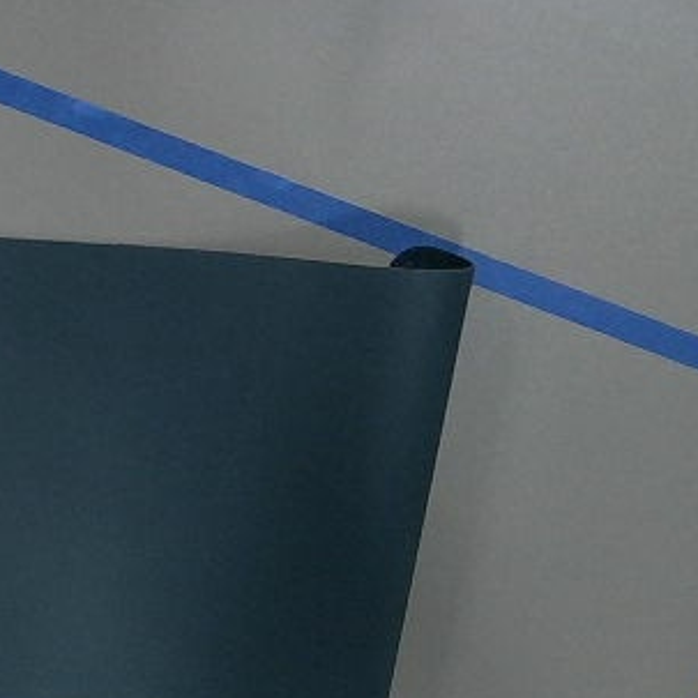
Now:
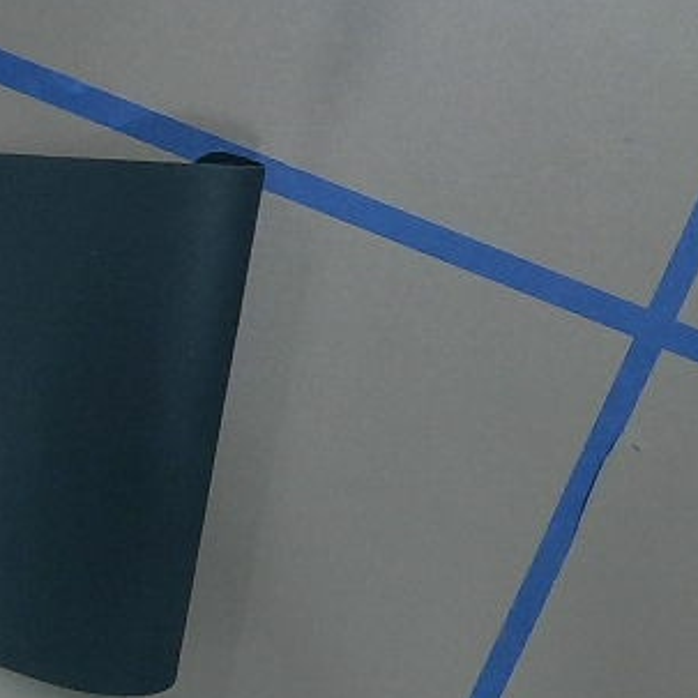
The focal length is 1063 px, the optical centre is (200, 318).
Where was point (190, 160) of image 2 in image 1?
[393, 254]
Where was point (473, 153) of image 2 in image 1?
[680, 243]
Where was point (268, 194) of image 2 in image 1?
[473, 289]
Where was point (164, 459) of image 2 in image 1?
[368, 546]
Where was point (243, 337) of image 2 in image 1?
[443, 425]
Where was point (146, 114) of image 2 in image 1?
[350, 209]
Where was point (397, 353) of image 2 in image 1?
[598, 440]
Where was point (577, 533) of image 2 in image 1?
out of view
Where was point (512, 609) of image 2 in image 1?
out of view
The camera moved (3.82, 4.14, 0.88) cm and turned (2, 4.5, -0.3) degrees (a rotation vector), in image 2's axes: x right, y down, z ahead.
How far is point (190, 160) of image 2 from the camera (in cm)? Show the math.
Same point in image 1: (393, 254)
Lens distortion: small
Corrected for the turn = (393, 254) rotated by (-2, -4.5, 0.3) degrees = (308, 292)
Disparity in y = 292 - 160 = 132 px
Pixels from centre = 292 - 318 = -26 px
Depth = (focal length × move down - pixels from centre × move ahead) / disparity = (1063 × 4.14 - (-26) × 0.88) / 132 = (4400.82 - (-22.88)) / 132 = 4423.7 / 132 = 33.5 cm
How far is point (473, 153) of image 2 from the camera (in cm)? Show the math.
Same point in image 1: (680, 243)
Lens distortion: small
Corrected for the turn = (680, 243) rotated by (-2, -4.5, 0.3) degrees = (582, 284)
Disparity in y = 284 - 153 = 131 px
Pixels from centre = 284 - 318 = -34 px
Depth = (focal length × move down - pixels from centre × move ahead) / disparity = (1063 × 4.14 - (-34) × 0.88) / 131 = (4400.82 - (-29.92)) / 131 = 4430.74 / 131 = 33.8 cm
